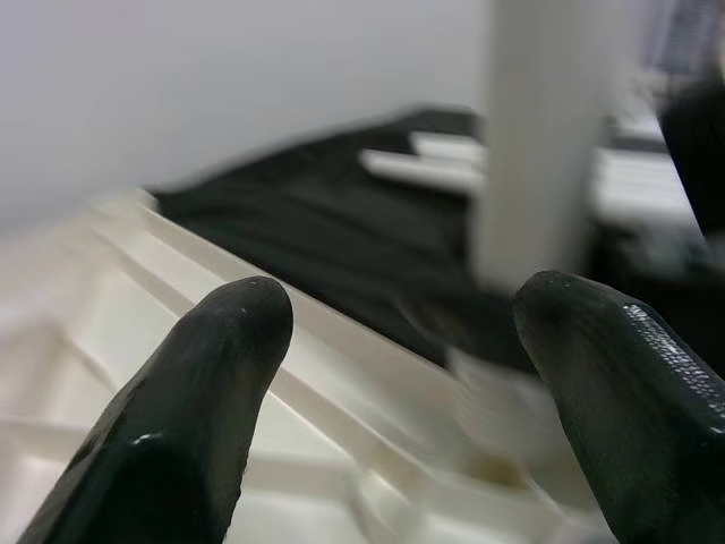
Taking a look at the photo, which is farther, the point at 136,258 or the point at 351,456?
the point at 136,258

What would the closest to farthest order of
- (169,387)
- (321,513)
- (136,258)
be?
(169,387) → (321,513) → (136,258)

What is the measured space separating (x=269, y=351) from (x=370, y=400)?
178mm

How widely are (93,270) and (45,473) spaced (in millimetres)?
206

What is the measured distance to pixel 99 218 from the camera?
0.495m

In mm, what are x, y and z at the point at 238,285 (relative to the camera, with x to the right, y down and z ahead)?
(-26, 3, 95)

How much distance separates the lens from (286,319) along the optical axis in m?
0.100

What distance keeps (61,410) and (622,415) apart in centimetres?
30.7

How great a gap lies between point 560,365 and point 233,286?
0.211 ft

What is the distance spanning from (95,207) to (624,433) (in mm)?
541

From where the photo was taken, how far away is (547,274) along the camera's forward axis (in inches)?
3.80

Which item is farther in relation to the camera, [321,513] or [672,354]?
[321,513]

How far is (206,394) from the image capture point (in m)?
0.062

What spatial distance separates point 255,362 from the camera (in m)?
0.080

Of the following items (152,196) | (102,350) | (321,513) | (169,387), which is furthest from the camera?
(152,196)

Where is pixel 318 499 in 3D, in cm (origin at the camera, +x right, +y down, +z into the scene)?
(-2.3, 10.7, 21.7)

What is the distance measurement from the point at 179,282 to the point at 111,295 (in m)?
0.056

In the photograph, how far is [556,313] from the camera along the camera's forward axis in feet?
0.282

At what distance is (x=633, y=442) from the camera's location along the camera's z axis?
0.065 meters

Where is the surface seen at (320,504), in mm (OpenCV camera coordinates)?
(-22, 109, 215)

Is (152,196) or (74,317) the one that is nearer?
(74,317)

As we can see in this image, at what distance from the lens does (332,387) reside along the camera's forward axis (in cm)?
26.8

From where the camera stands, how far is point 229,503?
0.070 metres
